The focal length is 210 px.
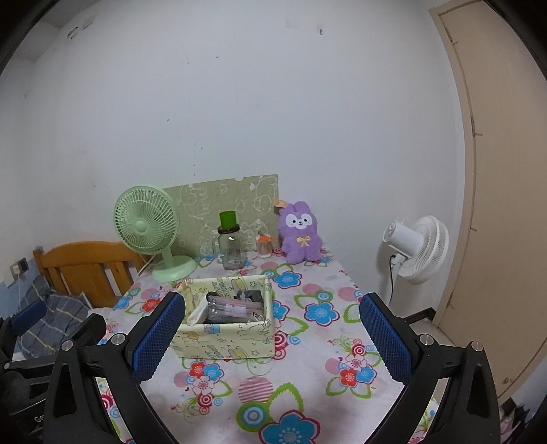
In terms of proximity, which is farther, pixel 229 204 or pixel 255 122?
pixel 229 204

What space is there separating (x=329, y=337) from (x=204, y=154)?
26.72 inches

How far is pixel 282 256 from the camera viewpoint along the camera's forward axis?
2.430 ft

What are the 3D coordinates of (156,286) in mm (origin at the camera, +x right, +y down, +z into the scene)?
(-374, 169, 592)

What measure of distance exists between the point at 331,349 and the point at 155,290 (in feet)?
1.744

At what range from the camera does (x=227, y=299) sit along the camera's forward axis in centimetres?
36.5

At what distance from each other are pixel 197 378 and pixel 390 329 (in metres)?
0.359

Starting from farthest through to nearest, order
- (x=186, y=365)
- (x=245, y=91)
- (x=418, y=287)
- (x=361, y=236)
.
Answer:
(x=418, y=287) → (x=361, y=236) → (x=245, y=91) → (x=186, y=365)

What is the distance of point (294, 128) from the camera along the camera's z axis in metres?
0.686

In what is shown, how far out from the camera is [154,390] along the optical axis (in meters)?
0.253

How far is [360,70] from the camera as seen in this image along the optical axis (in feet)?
2.015

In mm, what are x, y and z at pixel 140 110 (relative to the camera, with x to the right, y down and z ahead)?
(-503, -473, 588)

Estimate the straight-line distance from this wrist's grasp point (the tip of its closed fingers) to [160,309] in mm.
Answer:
69

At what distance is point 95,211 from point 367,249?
4.021 feet

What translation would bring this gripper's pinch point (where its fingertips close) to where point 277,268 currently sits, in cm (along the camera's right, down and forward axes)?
(1.7, 7.4, 53.1)

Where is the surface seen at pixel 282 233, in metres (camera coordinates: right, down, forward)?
(0.036, 0.000, 0.716)

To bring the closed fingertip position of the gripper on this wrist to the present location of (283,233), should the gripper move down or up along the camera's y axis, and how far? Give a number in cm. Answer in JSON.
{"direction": "up", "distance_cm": 3.8}

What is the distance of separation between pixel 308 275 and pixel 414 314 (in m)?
1.052

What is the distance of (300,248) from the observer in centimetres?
67.1

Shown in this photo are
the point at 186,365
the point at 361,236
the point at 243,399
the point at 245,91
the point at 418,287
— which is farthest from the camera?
the point at 418,287

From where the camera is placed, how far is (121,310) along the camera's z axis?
463 mm

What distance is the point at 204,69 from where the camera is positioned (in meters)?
0.569

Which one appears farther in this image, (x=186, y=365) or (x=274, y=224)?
(x=274, y=224)

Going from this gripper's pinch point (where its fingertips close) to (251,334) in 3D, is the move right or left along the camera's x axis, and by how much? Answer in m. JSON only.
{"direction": "left", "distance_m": 0.034}

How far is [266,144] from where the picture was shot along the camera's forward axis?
69.7 centimetres

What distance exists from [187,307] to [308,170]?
1.977 feet

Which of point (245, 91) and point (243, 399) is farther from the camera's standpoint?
point (245, 91)
